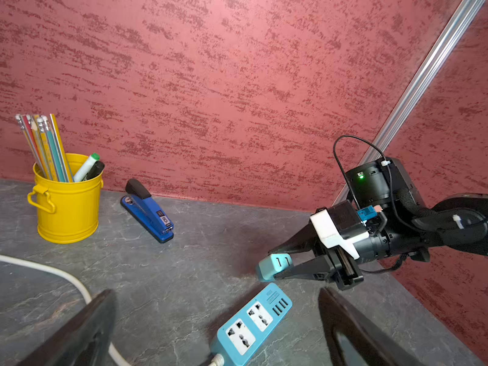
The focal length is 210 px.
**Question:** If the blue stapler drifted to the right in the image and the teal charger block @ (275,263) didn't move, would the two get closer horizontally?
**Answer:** yes

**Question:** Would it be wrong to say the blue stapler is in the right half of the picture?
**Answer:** yes

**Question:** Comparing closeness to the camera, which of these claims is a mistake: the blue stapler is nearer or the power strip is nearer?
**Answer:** the blue stapler is nearer

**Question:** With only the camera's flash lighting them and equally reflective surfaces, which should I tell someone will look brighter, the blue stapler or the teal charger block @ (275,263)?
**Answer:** the teal charger block

